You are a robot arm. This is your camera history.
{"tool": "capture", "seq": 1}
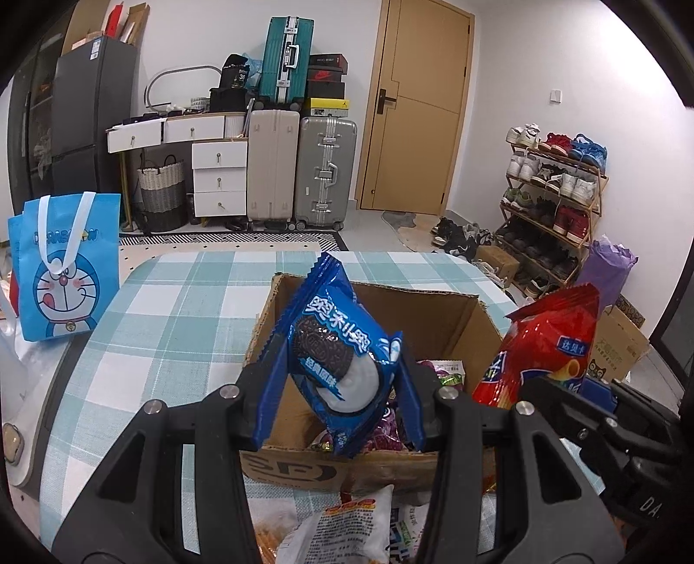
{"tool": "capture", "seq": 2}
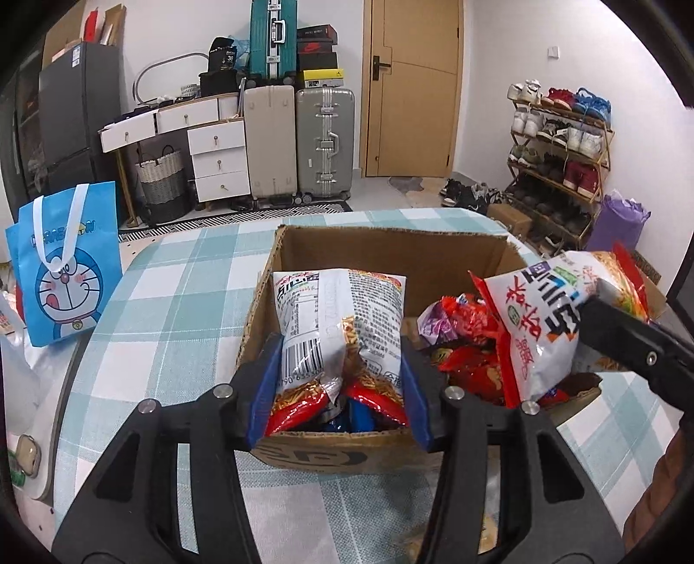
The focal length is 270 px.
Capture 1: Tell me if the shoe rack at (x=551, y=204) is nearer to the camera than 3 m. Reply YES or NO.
YES

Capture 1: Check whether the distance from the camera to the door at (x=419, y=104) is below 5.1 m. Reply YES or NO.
YES

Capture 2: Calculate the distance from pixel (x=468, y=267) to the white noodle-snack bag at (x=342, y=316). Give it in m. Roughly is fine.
0.2 m

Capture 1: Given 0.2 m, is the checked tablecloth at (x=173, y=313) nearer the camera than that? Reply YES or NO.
NO

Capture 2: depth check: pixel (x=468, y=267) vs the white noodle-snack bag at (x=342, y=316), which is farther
pixel (x=468, y=267)

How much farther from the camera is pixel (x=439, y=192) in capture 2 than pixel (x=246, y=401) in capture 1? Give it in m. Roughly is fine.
2.8 m

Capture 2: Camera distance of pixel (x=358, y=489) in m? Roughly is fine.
0.2 m

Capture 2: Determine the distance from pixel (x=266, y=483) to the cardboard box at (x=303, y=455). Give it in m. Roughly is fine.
0.1 m

